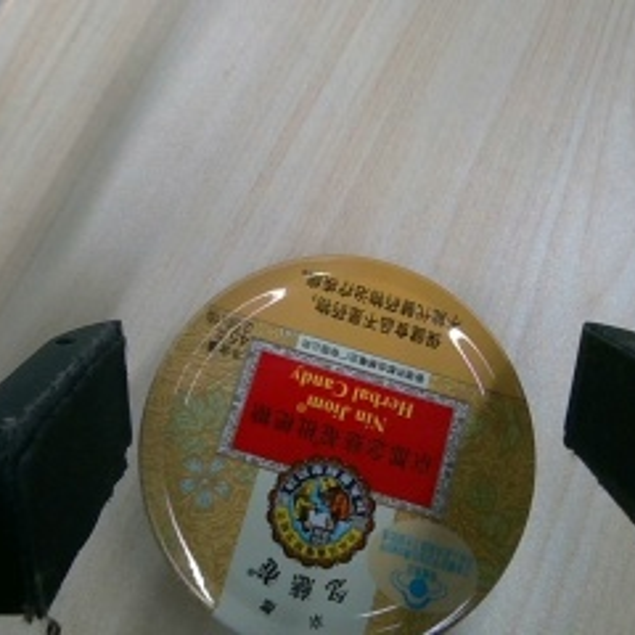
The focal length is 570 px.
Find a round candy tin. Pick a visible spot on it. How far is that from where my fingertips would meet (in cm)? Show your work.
Where the fingertips would meet: at (351, 350), depth ≈ 11.2 cm
Round candy tin: at (334, 443), depth ≈ 10.0 cm
Ahead = object depth - fingertip depth = 10.0 - 11.2 = -1.2 cm
Right of the fingertips ≈ -0.4 cm
Down from the fingertips ≈ 1.6 cm
Distance = sqrt(ahead^2 + right^2 + down^2) = sqrt((-1.2)^2 + (-0.4)^2 + 1.6^2) = 2.0 cm
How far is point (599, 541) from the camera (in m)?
0.12
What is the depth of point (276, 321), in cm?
10.4
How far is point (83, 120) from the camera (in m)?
0.14
